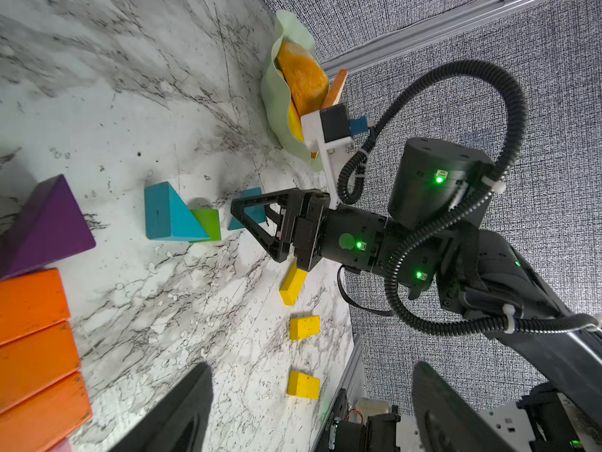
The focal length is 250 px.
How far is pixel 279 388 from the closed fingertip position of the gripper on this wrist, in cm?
30.4

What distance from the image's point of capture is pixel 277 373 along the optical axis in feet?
1.156

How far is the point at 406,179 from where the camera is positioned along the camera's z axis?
0.180m

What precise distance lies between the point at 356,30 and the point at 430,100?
0.227 metres

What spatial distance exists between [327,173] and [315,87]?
7.83 inches

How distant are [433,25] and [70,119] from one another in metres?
0.692

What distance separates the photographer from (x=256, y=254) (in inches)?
13.06

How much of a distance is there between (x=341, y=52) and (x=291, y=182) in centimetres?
40.1

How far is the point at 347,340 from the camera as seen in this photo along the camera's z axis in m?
0.651

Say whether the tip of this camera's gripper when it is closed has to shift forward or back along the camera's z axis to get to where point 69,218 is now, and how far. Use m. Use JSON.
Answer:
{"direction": "forward", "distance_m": 0.043}

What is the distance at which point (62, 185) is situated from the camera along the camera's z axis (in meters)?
0.137

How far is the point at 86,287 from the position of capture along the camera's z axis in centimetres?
16.5

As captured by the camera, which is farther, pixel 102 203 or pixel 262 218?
pixel 262 218

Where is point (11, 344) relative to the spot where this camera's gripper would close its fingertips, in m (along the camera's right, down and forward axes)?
(-0.143, 0.001, 0.030)

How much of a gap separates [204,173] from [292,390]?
30.7 centimetres

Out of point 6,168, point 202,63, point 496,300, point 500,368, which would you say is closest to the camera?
point 6,168

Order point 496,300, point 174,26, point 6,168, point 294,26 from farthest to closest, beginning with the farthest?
1. point 294,26
2. point 174,26
3. point 496,300
4. point 6,168

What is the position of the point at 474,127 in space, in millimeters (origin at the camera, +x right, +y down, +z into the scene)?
(397, -211, 570)

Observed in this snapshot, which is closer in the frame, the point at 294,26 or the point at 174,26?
the point at 174,26

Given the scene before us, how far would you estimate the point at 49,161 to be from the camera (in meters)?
0.155

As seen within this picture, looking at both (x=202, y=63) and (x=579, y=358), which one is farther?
(x=202, y=63)

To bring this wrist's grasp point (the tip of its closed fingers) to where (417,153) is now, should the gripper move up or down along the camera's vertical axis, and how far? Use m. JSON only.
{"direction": "up", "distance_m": 0.097}

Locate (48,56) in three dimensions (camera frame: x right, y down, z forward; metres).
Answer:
(-0.154, -0.096, 0.160)

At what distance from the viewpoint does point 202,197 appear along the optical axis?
25.8 centimetres

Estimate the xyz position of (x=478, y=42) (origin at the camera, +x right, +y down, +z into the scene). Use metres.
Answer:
(0.393, -0.380, 0.555)

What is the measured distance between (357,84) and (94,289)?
2.259 ft

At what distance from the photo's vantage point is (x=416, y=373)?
0.088m
